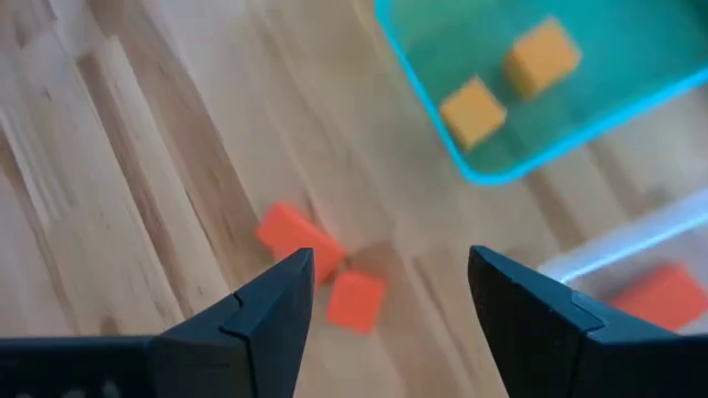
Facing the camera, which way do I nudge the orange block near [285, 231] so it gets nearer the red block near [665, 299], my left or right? left
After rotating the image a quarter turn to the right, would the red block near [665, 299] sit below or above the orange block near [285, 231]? below
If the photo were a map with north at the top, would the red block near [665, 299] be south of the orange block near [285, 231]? yes
